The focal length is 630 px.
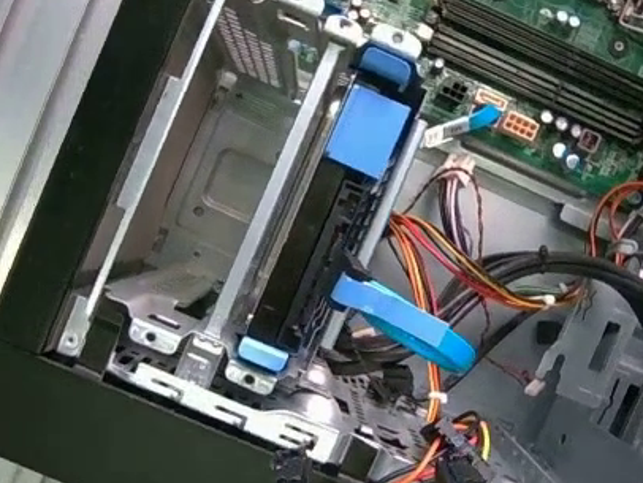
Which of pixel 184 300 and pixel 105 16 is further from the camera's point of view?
pixel 105 16

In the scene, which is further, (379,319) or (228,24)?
(228,24)

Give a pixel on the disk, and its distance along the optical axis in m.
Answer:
(334,203), 0.216 m

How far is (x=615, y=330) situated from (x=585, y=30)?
16.8 cm

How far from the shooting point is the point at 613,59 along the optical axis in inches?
13.92

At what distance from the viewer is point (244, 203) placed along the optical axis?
0.367 metres

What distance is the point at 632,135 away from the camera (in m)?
0.349

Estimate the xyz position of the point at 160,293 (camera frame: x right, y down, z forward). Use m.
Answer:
(-0.065, 0.021, 0.252)

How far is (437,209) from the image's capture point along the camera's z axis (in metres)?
0.363

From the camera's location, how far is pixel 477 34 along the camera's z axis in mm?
347

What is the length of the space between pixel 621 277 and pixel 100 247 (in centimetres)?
22.5

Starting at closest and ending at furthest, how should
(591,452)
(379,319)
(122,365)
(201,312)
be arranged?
(379,319)
(122,365)
(201,312)
(591,452)

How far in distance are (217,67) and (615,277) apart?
0.228 m

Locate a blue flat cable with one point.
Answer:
[406, 323]

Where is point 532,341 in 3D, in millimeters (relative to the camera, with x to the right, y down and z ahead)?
(127, 60, 374)

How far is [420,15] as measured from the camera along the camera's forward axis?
13.76 inches

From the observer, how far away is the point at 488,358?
37.0 cm

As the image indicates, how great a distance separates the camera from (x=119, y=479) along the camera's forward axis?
0.197 metres

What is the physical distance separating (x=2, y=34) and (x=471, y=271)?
295mm
